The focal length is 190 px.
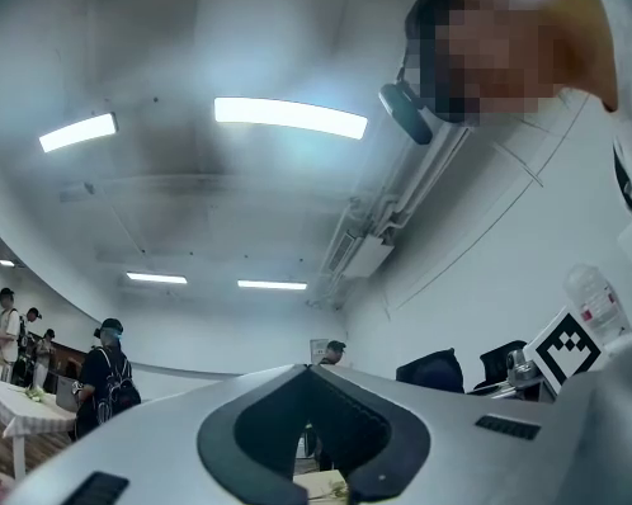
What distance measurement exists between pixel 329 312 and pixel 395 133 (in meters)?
4.161

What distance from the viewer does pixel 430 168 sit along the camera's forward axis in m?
1.756

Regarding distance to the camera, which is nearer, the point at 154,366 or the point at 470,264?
the point at 470,264

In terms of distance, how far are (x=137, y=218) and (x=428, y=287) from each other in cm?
465.5

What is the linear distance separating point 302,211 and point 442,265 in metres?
2.021

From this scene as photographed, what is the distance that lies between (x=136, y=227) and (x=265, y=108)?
3204 mm

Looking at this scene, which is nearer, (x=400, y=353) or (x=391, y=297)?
(x=400, y=353)

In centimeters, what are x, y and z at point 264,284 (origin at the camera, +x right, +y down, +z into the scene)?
(-90.7, 56.5, 324.9)

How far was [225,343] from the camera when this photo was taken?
3768mm

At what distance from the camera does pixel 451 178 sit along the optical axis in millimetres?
2030

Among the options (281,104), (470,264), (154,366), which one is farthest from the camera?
(154,366)

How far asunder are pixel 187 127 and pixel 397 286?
3685mm

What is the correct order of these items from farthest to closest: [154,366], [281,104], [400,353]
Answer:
[154,366]
[400,353]
[281,104]

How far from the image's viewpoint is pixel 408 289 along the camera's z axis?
2.659 metres

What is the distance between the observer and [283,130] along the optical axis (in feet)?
6.745

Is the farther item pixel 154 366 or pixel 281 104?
pixel 154 366

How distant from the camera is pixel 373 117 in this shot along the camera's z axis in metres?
2.033

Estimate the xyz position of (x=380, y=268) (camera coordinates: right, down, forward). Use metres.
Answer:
(1.197, 0.286, 3.454)

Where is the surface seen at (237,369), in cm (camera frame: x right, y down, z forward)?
(-171.4, 255.4, 353.1)

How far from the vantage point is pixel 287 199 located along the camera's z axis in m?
2.629

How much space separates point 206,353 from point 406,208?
467.6 centimetres

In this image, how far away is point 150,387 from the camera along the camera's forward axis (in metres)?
2.717

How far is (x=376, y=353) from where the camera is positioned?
318.9 centimetres
